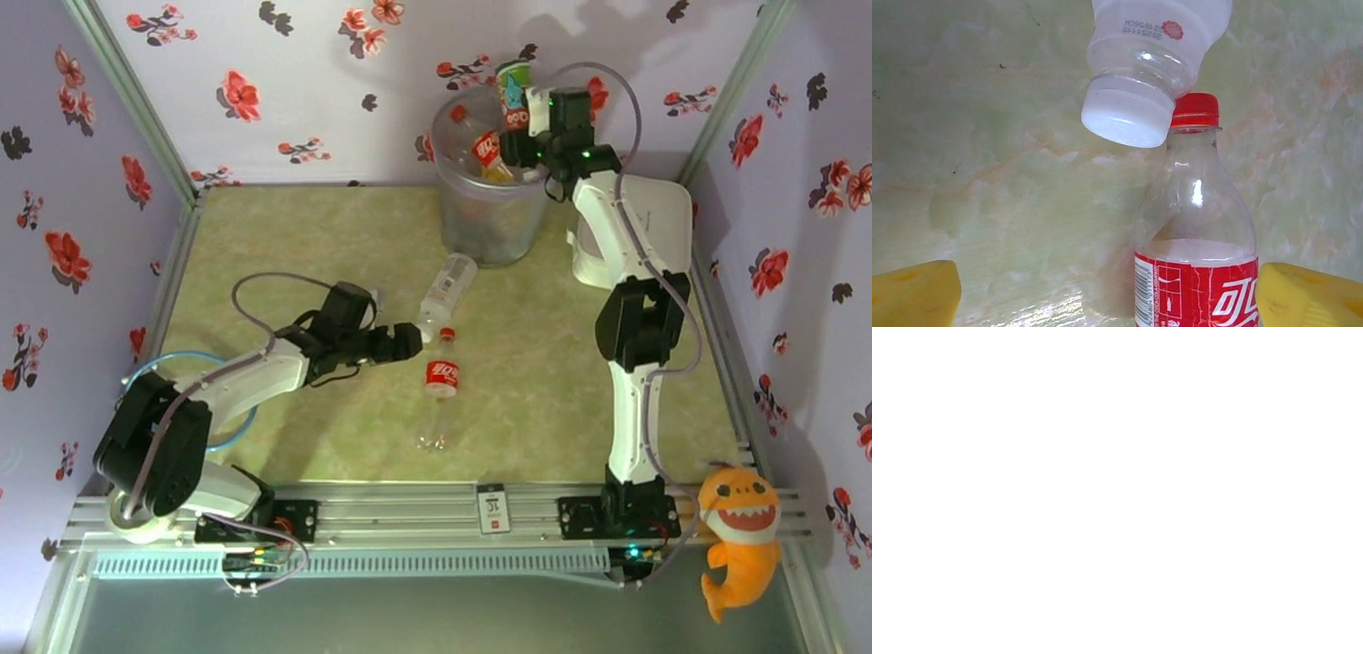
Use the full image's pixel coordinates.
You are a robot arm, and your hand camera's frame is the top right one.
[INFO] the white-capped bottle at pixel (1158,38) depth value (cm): 13.1
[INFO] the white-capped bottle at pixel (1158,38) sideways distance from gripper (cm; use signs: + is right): 1.9
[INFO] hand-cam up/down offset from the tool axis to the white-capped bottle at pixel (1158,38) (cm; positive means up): 4.9
